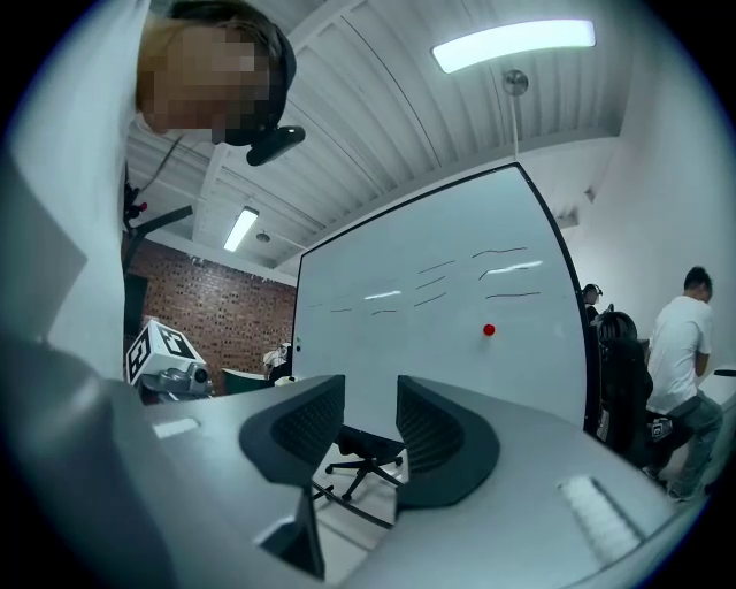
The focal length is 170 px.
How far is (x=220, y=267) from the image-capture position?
292.9cm

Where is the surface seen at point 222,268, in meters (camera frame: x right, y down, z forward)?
(-3.062, -0.474, 2.967)

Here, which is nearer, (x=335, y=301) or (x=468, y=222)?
(x=468, y=222)

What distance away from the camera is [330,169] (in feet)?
5.578

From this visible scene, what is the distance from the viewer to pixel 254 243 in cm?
294.3

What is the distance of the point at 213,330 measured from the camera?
8.642 ft

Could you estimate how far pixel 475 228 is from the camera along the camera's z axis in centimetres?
49.6

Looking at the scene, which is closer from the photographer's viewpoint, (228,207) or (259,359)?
(228,207)

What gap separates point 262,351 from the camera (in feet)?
10.799

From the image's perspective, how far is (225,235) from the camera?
2.587 meters

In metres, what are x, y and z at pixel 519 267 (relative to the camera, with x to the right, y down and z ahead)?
(0.414, -0.067, 0.394)

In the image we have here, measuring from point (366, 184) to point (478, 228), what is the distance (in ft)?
6.103

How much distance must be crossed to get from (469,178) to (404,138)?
1323mm

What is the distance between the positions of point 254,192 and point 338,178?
1.146 meters

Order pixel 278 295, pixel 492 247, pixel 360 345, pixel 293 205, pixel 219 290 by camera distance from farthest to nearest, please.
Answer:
1. pixel 278 295
2. pixel 219 290
3. pixel 293 205
4. pixel 360 345
5. pixel 492 247

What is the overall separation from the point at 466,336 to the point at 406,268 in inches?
11.99

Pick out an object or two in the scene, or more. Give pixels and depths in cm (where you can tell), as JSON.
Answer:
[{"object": "brick wall", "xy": [217, 316], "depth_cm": 275.9}, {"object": "white shirt", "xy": [679, 346]}, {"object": "red magnet", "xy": [489, 330], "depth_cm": 40.7}, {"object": "office chair", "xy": [362, 454]}, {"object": "big rolling whiteboard", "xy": [438, 335], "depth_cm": 49.1}]

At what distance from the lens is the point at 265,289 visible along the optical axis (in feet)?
11.896
